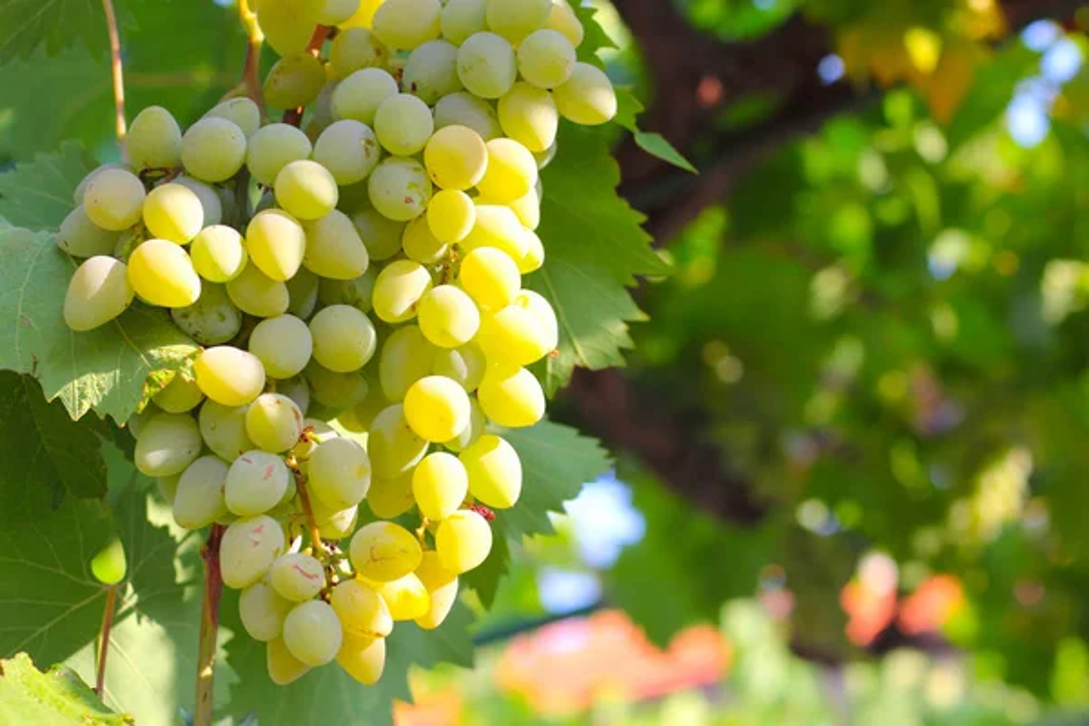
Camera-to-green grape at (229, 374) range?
I'd estimate 21.1 inches.
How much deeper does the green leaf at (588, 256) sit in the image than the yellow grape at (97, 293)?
6.0 inches, approximately.
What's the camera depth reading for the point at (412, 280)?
It's 22.0 inches away.
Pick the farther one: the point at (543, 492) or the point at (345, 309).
I think the point at (543, 492).
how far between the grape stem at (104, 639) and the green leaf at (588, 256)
Just about 8.8 inches.
